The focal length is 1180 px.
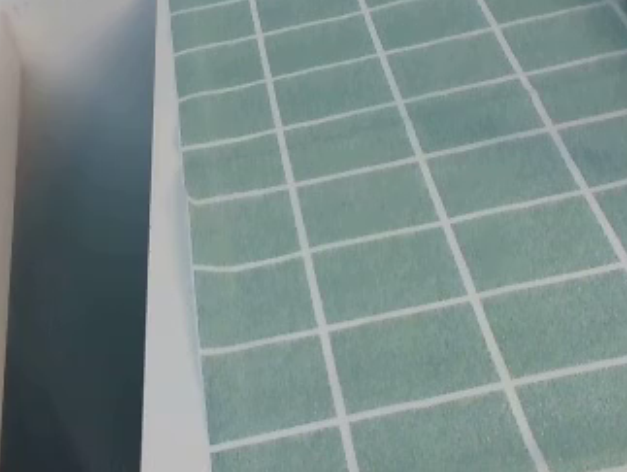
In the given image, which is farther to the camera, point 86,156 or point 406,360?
point 86,156

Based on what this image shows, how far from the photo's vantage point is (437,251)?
0.438 m

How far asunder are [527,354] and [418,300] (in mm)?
47

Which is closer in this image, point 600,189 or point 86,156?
point 600,189

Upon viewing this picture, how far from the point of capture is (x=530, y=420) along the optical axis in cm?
36.7

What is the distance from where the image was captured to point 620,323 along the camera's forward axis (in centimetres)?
39.4

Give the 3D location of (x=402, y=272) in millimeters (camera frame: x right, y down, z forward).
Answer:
(33, 14, 432)

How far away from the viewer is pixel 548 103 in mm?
501

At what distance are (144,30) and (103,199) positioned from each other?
112mm

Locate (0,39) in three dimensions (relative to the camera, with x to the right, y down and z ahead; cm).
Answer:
(-16.4, -10.3, 62.4)

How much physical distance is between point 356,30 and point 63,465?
41.0cm

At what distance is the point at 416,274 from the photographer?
0.430 metres

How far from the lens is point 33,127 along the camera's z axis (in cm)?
67.0

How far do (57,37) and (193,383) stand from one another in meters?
0.301

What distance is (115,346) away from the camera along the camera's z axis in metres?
0.768

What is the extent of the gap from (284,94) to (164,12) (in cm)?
10.8

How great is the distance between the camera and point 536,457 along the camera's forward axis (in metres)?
0.356

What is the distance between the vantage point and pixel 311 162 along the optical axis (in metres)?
0.495

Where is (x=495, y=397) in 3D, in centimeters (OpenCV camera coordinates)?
(5.8, 5.2, 37.8)

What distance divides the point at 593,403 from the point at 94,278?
1.409 feet
